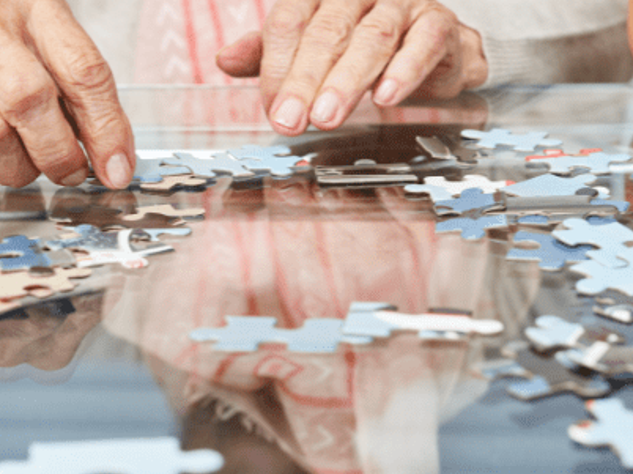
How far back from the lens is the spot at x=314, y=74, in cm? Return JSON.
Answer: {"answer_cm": 54}
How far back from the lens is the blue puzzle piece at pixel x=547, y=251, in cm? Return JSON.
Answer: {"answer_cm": 36}
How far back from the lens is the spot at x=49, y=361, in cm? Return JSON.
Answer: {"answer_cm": 30}
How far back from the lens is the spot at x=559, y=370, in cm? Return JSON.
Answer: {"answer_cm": 29}
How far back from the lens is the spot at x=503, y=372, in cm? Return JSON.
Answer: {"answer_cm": 29}
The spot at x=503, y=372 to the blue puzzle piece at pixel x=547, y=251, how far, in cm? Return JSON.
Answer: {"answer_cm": 8}
